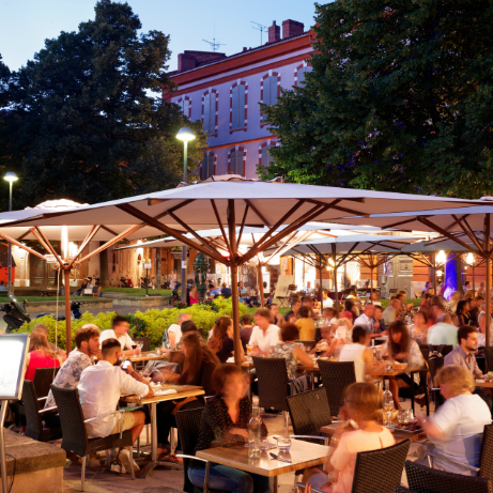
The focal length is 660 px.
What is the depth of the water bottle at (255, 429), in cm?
447.7
